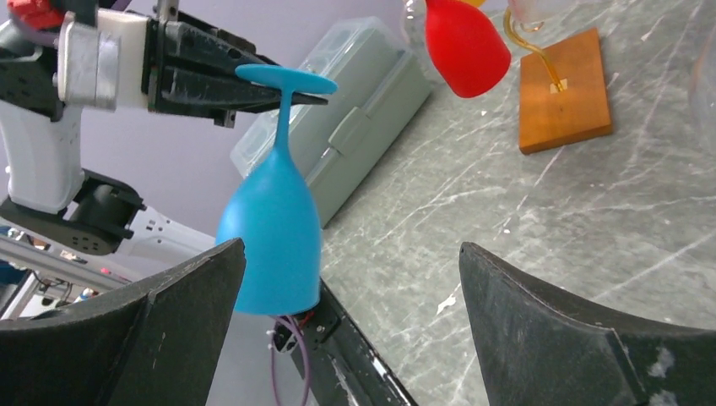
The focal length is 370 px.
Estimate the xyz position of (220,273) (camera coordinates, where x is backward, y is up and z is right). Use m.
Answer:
(-0.125, -0.025, -0.049)

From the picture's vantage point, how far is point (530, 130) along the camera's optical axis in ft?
1.826

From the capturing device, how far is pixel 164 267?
84.8 centimetres

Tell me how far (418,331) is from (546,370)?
18.61 inches

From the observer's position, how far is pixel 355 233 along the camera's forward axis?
73.3 centimetres

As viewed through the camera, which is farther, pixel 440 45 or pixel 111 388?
pixel 440 45

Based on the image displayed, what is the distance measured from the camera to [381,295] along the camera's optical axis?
23.77 inches

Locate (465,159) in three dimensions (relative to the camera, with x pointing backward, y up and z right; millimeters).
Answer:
(-642, 73, 177)

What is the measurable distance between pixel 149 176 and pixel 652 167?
86.6 cm

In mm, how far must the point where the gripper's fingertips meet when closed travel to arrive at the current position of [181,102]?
190

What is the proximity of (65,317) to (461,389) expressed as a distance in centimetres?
46.1

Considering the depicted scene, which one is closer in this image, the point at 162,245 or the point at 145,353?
the point at 145,353

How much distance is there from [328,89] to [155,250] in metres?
0.384

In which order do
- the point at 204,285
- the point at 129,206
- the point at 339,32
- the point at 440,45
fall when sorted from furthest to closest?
the point at 339,32 → the point at 129,206 → the point at 440,45 → the point at 204,285

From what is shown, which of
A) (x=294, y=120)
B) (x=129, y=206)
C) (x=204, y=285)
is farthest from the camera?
(x=294, y=120)

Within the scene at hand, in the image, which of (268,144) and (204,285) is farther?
(268,144)

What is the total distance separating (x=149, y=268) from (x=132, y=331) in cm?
87.8

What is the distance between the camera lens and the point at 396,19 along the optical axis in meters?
0.920

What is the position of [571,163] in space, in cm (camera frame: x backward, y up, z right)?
(-50.5, 5.2, 28.7)

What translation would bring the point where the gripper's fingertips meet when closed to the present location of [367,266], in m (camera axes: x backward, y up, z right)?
(-0.510, -0.097, 0.011)

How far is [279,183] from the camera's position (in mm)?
264

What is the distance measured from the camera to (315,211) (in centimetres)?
28.0

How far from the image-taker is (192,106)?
10.96 inches

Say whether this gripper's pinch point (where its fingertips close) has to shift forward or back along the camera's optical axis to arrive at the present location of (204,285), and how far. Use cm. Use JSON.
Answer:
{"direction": "back", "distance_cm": 3.7}

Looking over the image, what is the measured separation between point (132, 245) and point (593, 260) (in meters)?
0.587

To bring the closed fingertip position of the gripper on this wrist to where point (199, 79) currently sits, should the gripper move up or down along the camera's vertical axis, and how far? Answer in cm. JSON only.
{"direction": "up", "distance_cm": 10.5}

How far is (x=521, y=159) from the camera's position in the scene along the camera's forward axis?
564mm
